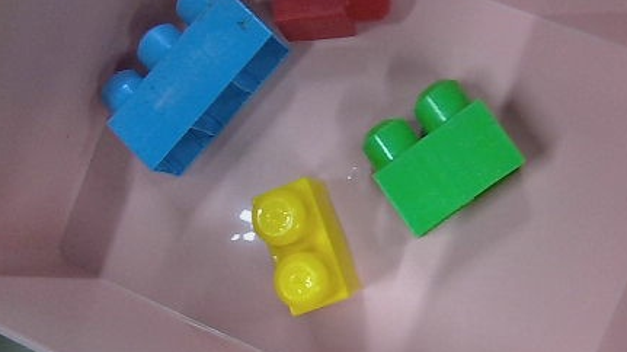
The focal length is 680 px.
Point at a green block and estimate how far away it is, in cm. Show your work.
Pixel: (431, 173)
Opposite edges: (384, 192), (490, 115)
Size in the image = √((490 - 384)² + (192 - 115)²) = 131 px
True size ≈ 6.2 cm
Depth = focal length · true size / size in the image = 680 · 6.2 / 131 = 32.2 cm
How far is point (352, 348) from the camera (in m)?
0.37
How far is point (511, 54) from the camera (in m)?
0.35
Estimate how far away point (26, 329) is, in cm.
29.5
